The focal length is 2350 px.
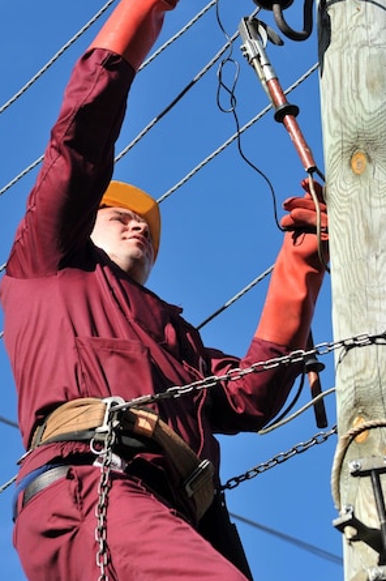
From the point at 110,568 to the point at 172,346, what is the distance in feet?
4.11

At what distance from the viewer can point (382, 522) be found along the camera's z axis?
209 inches

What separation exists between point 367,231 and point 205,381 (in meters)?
0.70

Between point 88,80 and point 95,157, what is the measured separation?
236 mm

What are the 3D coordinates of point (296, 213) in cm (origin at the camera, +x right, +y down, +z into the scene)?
(33, -24, 742)

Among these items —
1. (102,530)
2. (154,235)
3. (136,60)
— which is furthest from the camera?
(154,235)

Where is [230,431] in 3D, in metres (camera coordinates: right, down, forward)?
(0.12, 0.47, 7.78)

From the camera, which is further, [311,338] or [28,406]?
[311,338]

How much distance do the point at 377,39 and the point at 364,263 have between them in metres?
0.79

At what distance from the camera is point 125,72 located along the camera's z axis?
722 cm

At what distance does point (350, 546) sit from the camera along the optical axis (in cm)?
538

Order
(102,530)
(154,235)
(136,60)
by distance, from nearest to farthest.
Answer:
(102,530) < (136,60) < (154,235)

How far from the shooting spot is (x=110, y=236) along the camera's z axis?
320 inches

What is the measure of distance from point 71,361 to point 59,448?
332 mm

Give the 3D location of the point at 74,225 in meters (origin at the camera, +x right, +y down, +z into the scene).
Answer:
(-0.36, -0.20, 7.21)

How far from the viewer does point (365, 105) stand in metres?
6.24

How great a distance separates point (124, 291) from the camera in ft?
23.8

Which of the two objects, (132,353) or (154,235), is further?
(154,235)

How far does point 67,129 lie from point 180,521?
1.46 meters

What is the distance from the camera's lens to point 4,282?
741 centimetres

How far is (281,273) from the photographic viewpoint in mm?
7945

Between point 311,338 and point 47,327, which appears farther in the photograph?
point 311,338

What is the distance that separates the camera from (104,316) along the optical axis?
7074 mm
